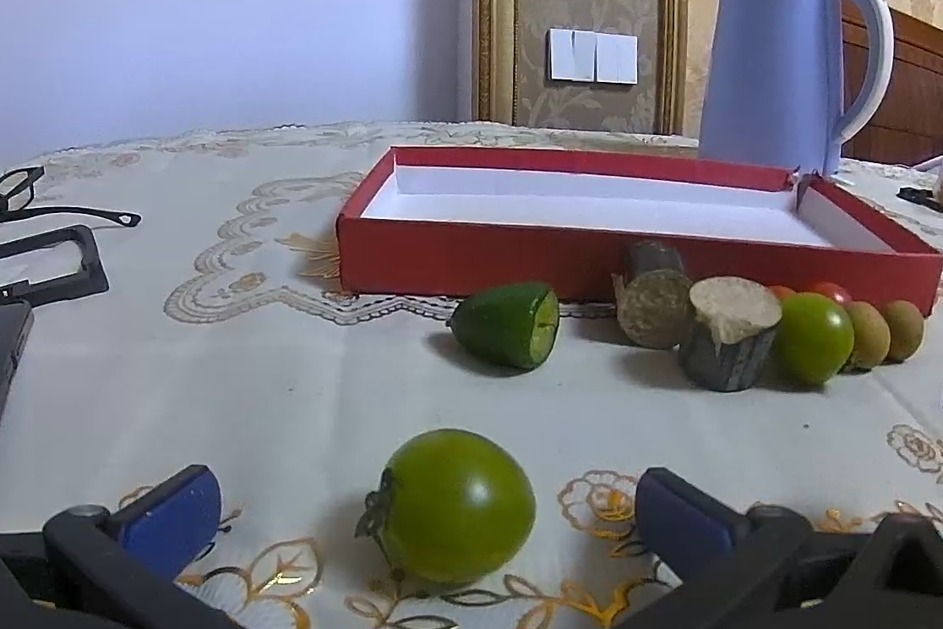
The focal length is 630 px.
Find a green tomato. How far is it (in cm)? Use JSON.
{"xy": [458, 516], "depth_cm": 12.1}
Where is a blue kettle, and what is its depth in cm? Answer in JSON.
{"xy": [782, 66], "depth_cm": 48.0}
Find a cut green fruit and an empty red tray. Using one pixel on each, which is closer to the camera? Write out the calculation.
Cut green fruit: at (509, 324), depth: about 21.0 cm
Empty red tray: at (504, 259), depth: about 26.5 cm
Comparison: 21.0 < 26.5
Answer: cut green fruit
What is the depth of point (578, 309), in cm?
26.5
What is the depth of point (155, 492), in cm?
11.4
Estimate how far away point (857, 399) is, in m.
0.193
